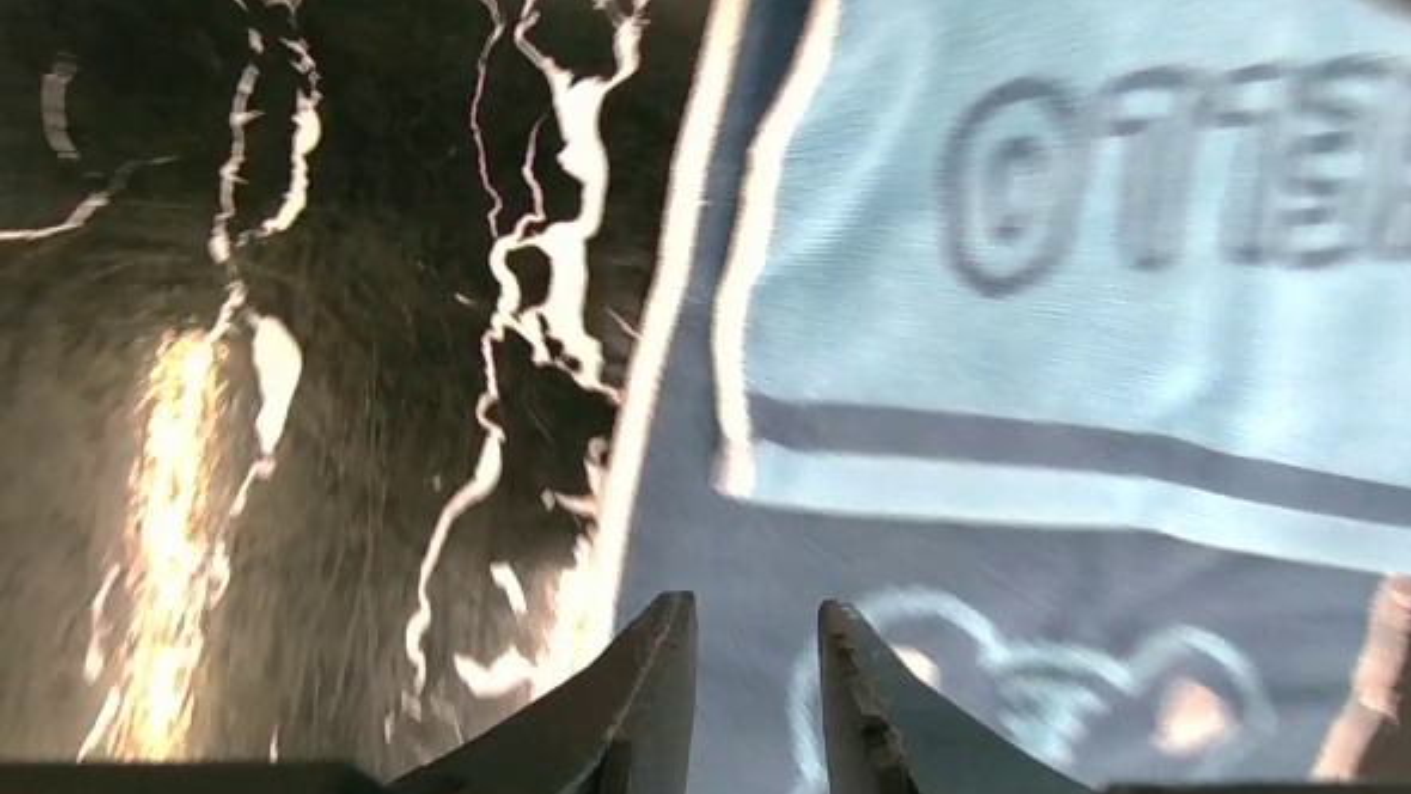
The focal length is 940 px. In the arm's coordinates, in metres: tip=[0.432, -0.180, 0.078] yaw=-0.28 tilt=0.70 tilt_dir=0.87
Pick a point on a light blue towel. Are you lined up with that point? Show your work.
Light blue towel: pixel (1139, 233)
Spot straight below the gripper: (665, 525)
Gap right in the image: about 0.117 m
Gap up in the image: about 0.066 m
Image right, in the arm's axes = (cos(yaw), sin(yaw)) = (cos(-0.28), sin(-0.28)) = (0.961, -0.276)
Image up, in the arm's axes = (-sin(yaw), cos(yaw)) = (0.276, 0.961)
Move = gap right * image right + gap up * image up = 0.117 * (0.961, -0.276) + 0.066 * (0.276, 0.961) = (0.131, 0.031) m
Target = tip + move = (0.432, -0.180) + (0.131, 0.031) = (0.563, -0.149) m
Distance to move = sqrt(0.131^2 + 0.031^2) = 0.135 m
Lined up (within 0.02 m)? 0.135 >= 0.02, so no
